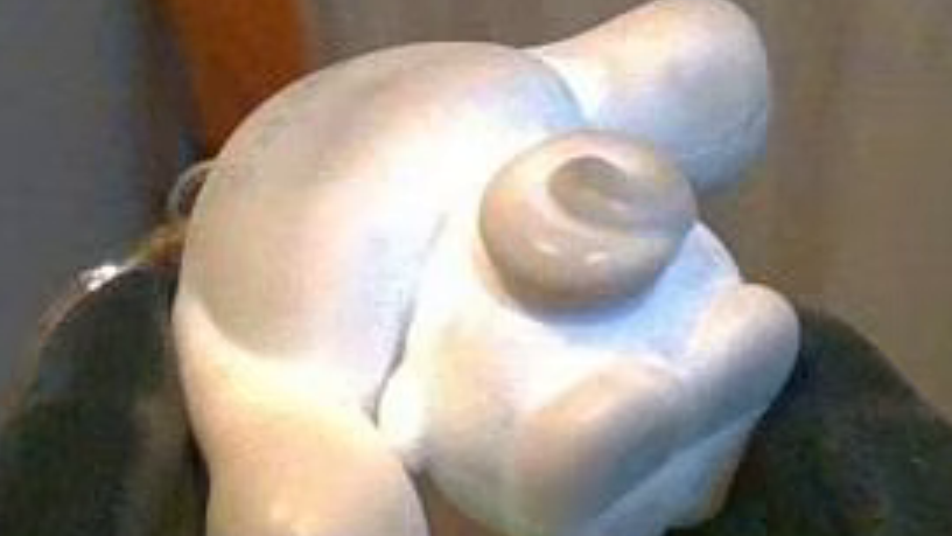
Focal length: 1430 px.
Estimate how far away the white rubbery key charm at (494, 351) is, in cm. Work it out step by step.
Actual size ≈ 3.5 cm
Edges: (185, 410), (780, 298)
Size in pixels = √((780 - 185)² + (410 - 298)²) = 605 px
Depth = focal length × actual size / size in pixels = 1430 × 3.5 / 605 = 8.3 cm
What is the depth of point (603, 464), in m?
0.076
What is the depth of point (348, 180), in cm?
8.5
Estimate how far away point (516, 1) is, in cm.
71.7
